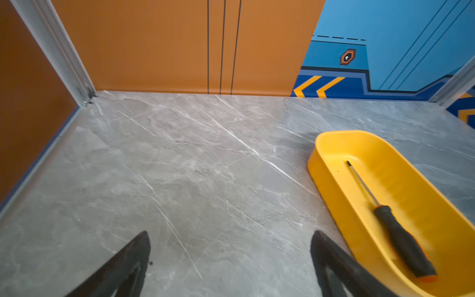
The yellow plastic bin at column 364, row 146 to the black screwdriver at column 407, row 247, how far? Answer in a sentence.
A string stretched from the yellow plastic bin at column 364, row 146 to the black screwdriver at column 407, row 247 would measure 17.5 centimetres.
